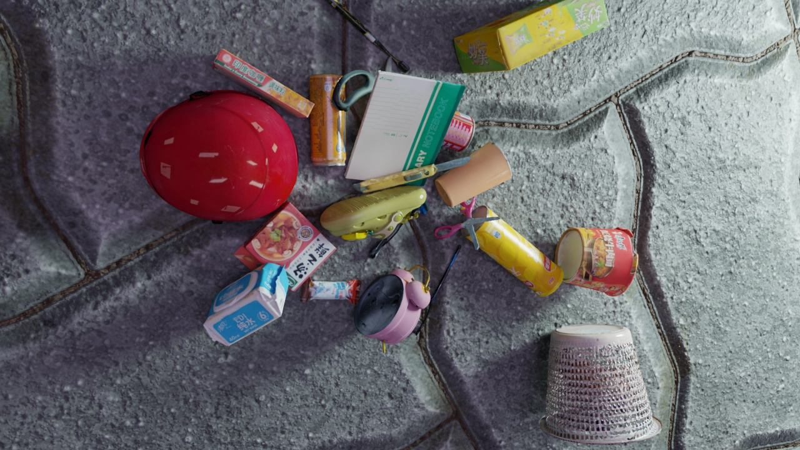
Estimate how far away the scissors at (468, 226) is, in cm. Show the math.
Edge pixels: (474, 197), (440, 239)
Real size across the view ≈ 9.8 cm
Apparent size = √((474 − 440)² + (239 − 197)²) = 54 px
Focal length ≈ 570 px
Depth = focal length × real size ÷ apparent size = 570 × 9.8 ÷ 54 = 103.4 cm
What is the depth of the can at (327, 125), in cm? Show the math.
Edge pixels: (326, 74), (327, 166)
Real size across the view ≈ 15.1 cm
Apparent size = √((327 − 326)² + (166 − 74)²) = 92 px
Depth = focal length × real size ÷ apparent size = 570 × 15.1 ÷ 92 = 93.6 cm
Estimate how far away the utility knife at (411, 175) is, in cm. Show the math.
Edge pixels: (354, 189), (468, 161)
Real size across the view ≈ 20.4 cm
Apparent size = √((468 − 354)² + (189 − 161)²) = 117 px
Depth = focal length × real size ÷ apparent size = 570 × 20.4 ÷ 117 = 99.4 cm
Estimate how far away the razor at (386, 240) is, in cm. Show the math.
Edge pixels: (368, 256), (427, 205)
Real size across the view ≈ 14.1 cm
Apparent size = √((427 − 368)² + (256 − 205)²) = 78 px
Depth = focal length × real size ÷ apparent size = 570 × 14.1 ÷ 78 = 103.0 cm
